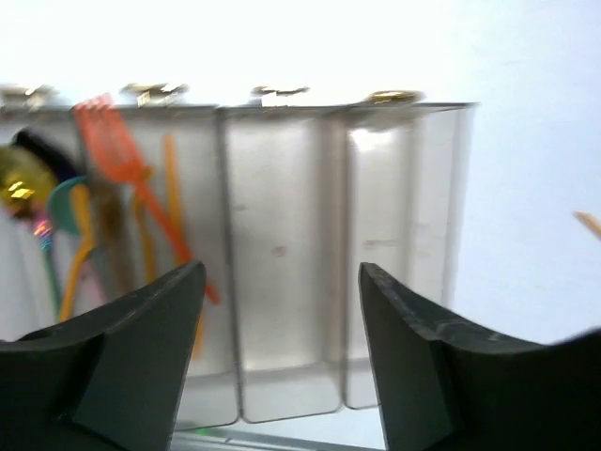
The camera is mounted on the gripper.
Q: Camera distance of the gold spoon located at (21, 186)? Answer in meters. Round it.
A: Approximately 0.24 meters
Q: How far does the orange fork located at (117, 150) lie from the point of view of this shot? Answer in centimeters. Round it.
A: Approximately 21 centimeters
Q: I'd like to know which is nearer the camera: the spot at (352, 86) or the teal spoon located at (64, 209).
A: The teal spoon located at (64, 209)
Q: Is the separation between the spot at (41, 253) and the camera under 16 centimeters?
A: No
